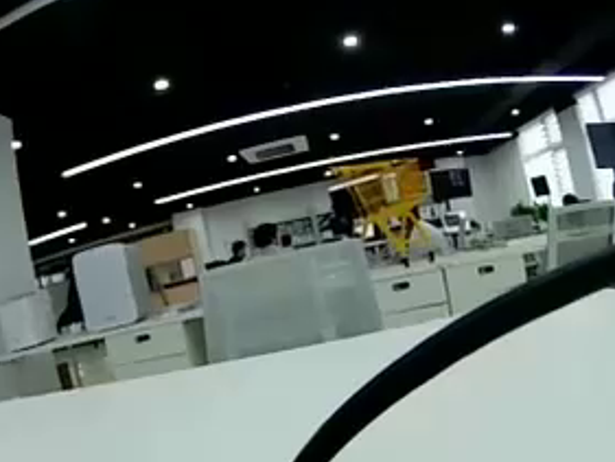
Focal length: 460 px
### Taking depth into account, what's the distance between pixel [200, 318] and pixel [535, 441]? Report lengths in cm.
212.4 centimeters

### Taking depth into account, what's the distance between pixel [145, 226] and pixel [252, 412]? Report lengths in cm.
546.3 centimeters

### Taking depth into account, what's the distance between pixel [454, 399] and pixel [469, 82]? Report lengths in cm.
546.4 centimeters

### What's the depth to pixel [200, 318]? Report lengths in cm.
223.4 centimeters

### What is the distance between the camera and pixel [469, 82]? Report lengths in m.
5.123 meters

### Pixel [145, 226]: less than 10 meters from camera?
Yes

